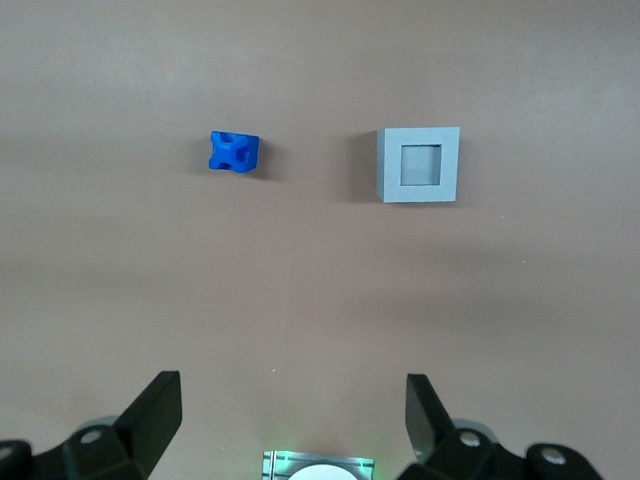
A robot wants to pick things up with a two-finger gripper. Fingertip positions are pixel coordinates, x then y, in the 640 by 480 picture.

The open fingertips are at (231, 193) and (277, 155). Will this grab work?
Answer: No

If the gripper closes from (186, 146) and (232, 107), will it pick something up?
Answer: No

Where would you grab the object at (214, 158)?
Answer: [[233, 181], [234, 121]]

